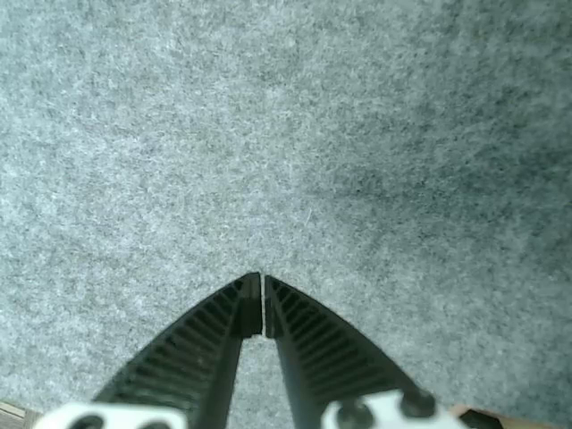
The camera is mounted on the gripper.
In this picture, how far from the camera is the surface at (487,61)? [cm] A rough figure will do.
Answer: 15
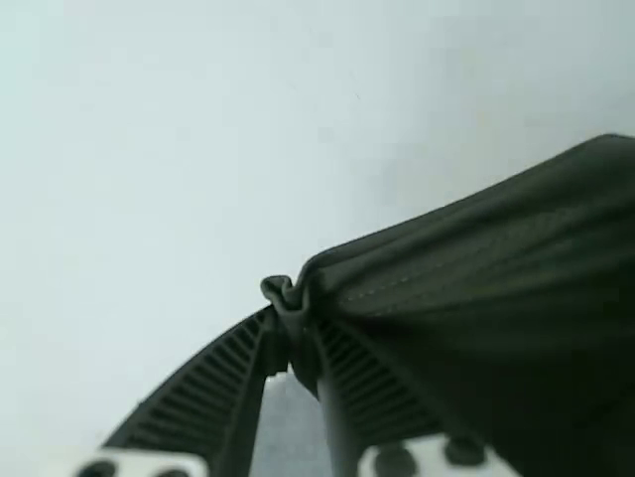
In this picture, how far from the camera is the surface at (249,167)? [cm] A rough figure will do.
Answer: 30
